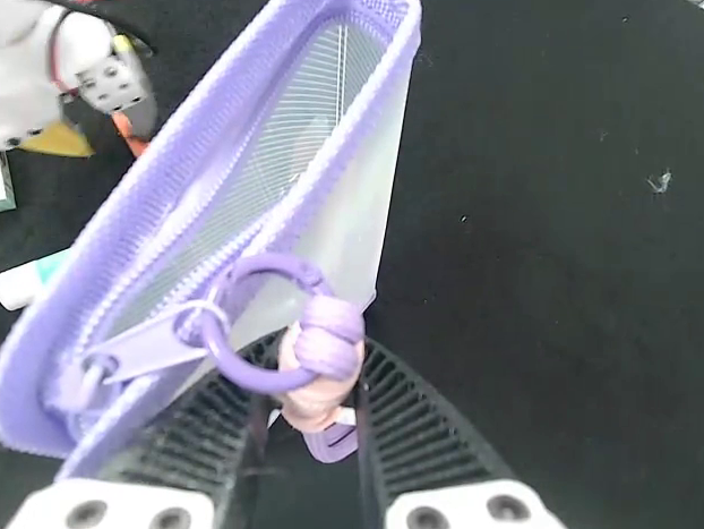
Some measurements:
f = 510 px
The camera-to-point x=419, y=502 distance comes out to 8 cm.
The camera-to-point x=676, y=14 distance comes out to 43 cm.
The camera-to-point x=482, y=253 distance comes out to 34 cm.
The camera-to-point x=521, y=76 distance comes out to 38 cm.
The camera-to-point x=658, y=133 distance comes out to 39 cm.
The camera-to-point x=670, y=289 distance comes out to 36 cm.
